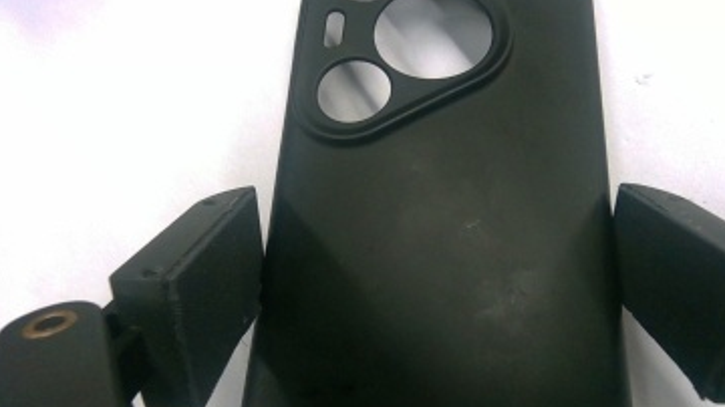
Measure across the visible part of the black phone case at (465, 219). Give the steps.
Physical size ~ 6.8 cm
Endpoints: (272, 219), (609, 219)
Size in the image = 609 - 272 = 337 px
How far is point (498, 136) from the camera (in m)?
0.09
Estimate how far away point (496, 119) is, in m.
0.09
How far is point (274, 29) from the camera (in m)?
0.13
